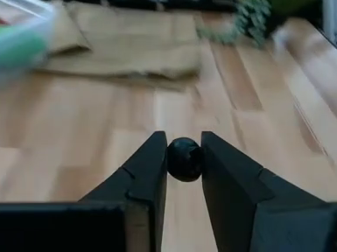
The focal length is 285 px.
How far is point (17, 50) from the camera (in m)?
0.32
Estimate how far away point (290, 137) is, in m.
0.31
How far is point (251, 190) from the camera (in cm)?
6.3
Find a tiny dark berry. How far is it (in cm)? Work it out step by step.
Location: (184, 159)
Edge pixels: (185, 137), (185, 181)
Apparent size = 181 - 137 = 44 px
Real size: about 1.5 cm
Distance = focal length * real size / apparent size = 285 * 1.5 / 44 = 9.7 cm
